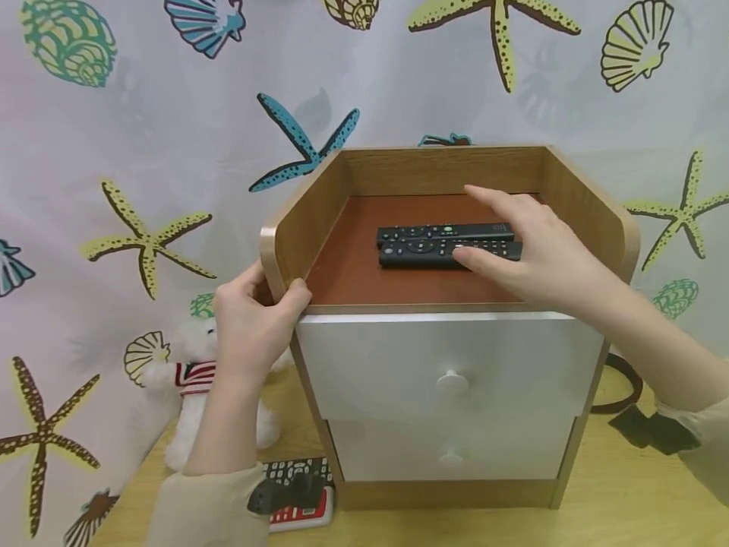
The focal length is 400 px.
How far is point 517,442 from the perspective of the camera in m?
0.443

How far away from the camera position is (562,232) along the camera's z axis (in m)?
0.248

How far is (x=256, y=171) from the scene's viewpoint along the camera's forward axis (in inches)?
24.98

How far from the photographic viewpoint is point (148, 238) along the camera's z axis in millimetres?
680

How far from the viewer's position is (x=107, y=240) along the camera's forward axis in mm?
661

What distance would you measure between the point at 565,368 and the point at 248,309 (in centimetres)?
28.9

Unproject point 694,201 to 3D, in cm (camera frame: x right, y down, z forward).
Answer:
(51.1, -12.6, 54.9)

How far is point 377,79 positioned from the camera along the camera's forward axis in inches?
21.16

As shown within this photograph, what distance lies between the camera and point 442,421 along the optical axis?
42.8 cm

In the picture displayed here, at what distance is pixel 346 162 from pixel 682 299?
25.53 inches

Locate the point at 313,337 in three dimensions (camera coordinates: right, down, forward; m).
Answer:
(-0.044, 0.063, 0.369)

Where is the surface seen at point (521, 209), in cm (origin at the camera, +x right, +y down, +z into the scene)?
(10.9, -5.0, 26.8)

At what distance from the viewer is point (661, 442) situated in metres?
0.227

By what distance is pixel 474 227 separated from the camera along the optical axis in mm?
441

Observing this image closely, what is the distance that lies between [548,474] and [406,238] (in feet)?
1.243
